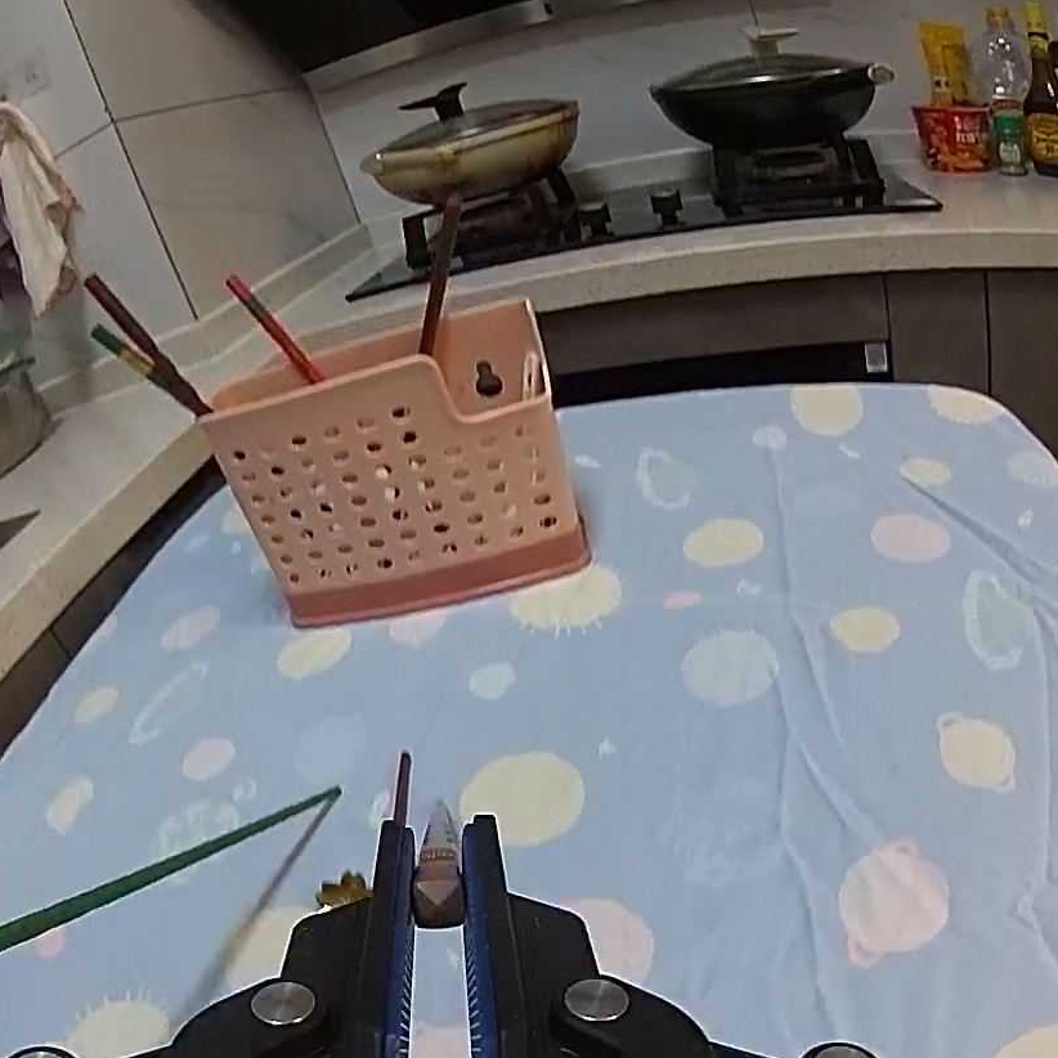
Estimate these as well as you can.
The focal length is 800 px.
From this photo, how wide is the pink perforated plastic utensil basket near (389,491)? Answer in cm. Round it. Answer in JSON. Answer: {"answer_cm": 18}
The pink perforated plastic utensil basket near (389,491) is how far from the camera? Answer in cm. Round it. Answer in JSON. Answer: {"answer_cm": 42}
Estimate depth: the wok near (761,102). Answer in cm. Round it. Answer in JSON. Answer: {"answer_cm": 74}
